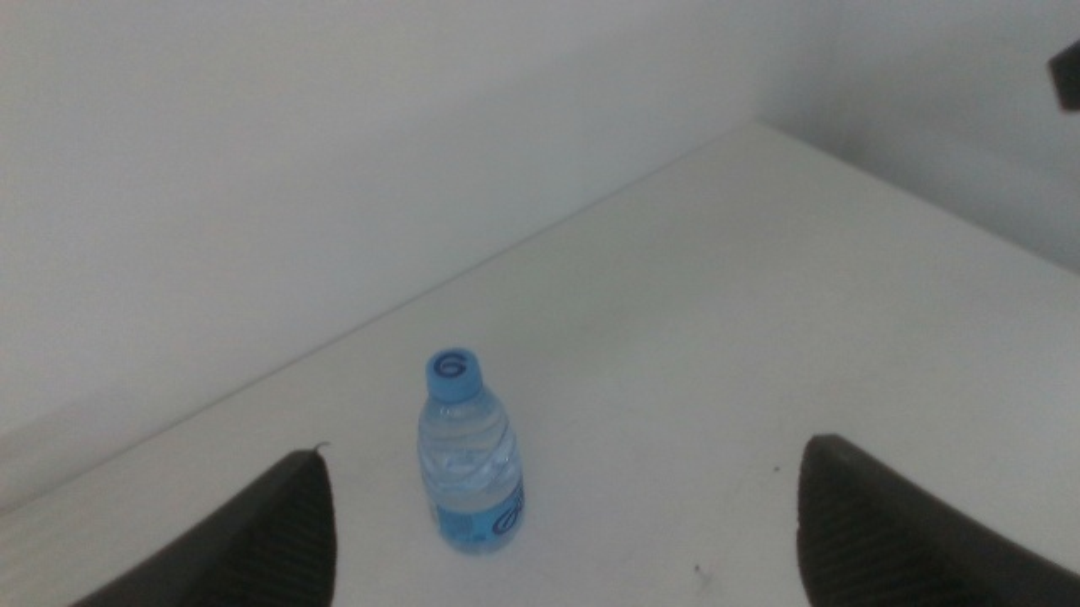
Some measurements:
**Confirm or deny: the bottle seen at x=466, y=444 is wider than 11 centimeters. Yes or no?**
no

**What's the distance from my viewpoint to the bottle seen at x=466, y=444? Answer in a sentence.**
Seen from the camera, the bottle seen at x=466, y=444 lies at a depth of 45.7 centimeters.

